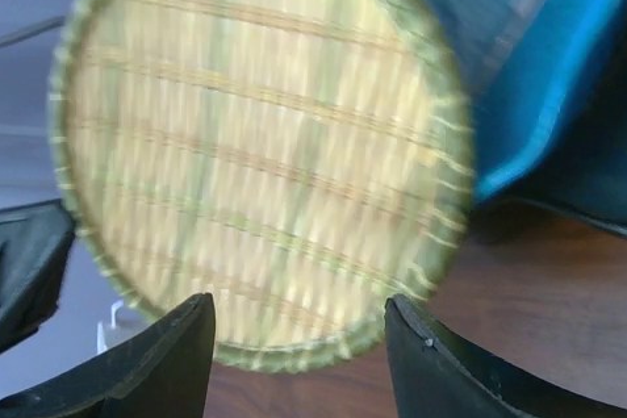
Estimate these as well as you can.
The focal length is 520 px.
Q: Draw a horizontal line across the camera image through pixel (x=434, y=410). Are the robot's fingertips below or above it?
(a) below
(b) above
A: (b) above
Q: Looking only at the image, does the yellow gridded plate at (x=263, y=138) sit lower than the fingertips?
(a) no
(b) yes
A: (a) no
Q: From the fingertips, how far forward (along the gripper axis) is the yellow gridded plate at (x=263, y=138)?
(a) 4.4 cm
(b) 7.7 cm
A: (b) 7.7 cm
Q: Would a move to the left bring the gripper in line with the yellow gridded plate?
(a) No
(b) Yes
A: (b) Yes
